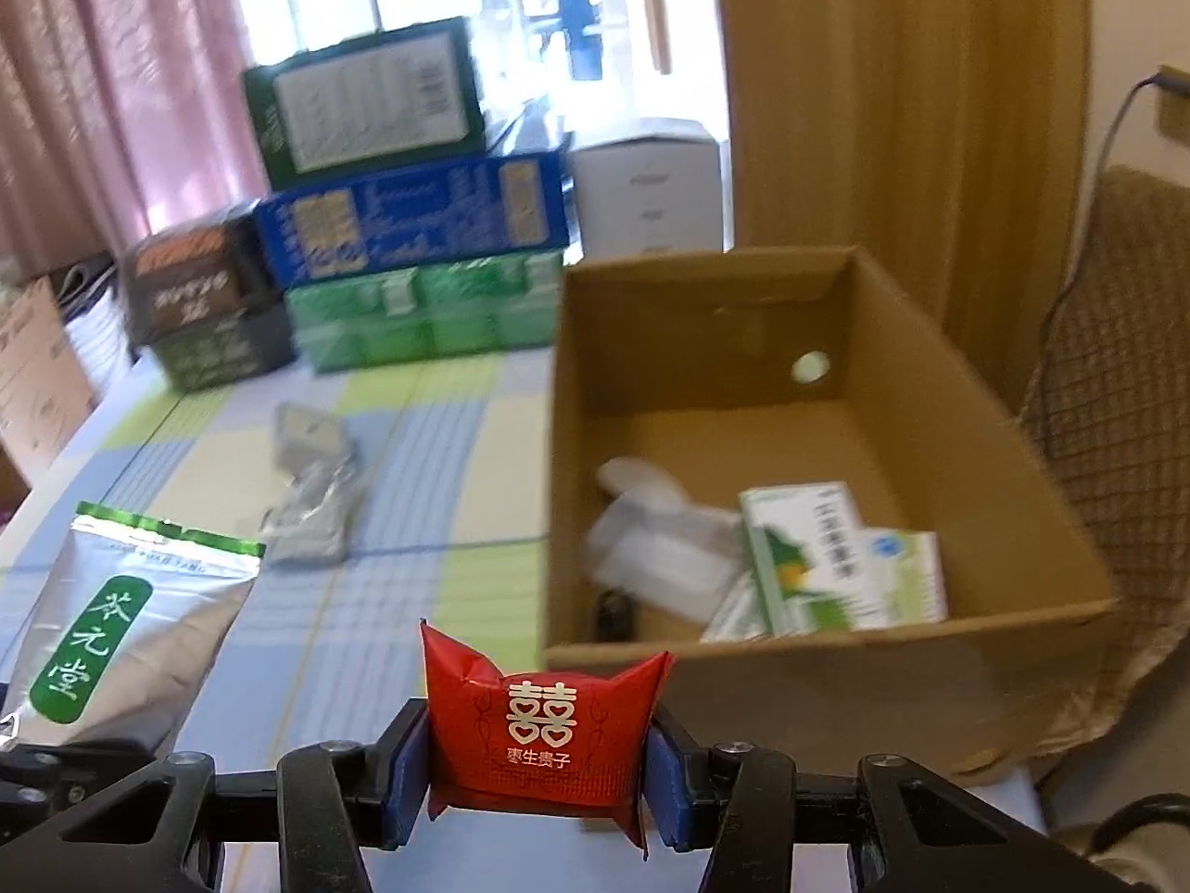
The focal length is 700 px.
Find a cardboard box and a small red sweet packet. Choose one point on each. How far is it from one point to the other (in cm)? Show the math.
Cardboard box: at (677, 354), depth ≈ 47.6 cm
Small red sweet packet: at (543, 740), depth ≈ 12.2 cm
Offset across the image ≈ 20.1 cm
Depth offset = 47.6 − 12.2 = 35.4 cm
Distance = √(offset across the image² + depth offset²) = √(20.1² + 35.4²) = 40.7 cm
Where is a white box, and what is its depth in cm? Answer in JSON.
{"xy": [646, 179], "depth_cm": 51.3}
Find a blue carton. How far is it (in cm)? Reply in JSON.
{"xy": [461, 208], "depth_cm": 52.8}
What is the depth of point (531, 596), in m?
0.405
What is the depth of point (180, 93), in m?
1.207
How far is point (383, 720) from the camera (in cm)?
35.4
